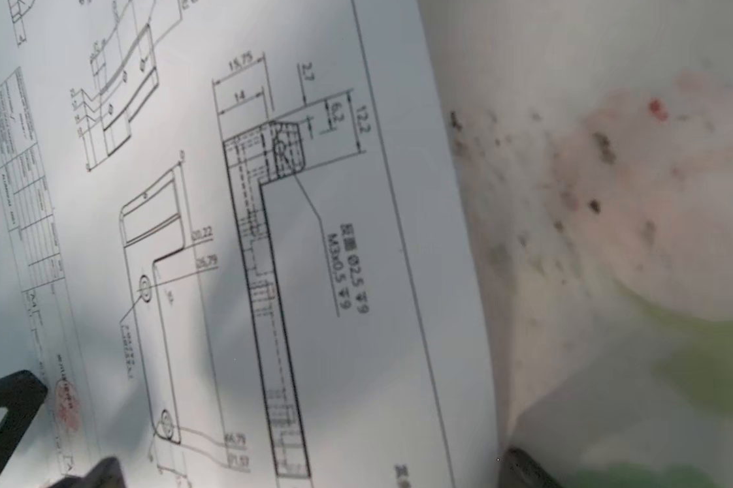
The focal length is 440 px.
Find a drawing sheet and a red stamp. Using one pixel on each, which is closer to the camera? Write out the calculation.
Drawing sheet: at (140, 102), depth: about 13.7 cm
Red stamp: at (66, 395), depth: about 18.4 cm
Comparison: 13.7 < 18.4
Answer: drawing sheet
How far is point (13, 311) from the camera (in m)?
0.202
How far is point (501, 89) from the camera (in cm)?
8.9
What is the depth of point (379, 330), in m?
0.104
